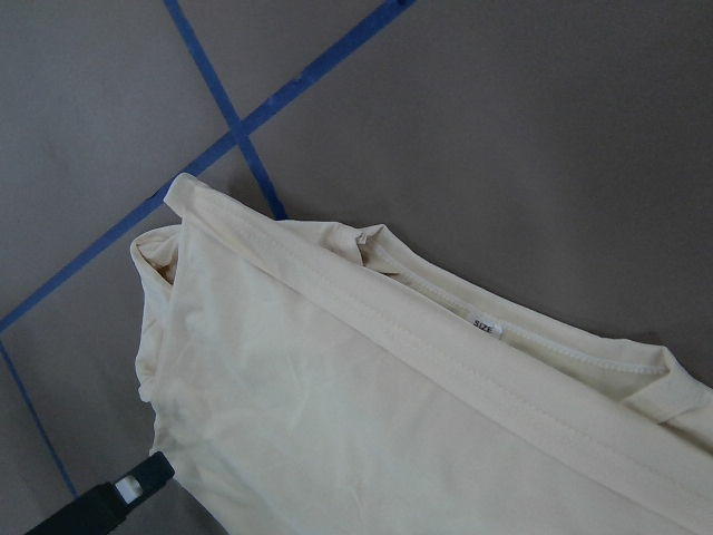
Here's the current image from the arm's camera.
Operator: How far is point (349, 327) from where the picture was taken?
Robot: 31 centimeters
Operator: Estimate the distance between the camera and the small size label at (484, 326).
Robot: 27 centimeters
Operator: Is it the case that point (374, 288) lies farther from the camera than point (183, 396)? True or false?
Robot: False
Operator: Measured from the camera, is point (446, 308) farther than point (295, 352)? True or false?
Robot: False
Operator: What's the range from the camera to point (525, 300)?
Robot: 26 centimeters
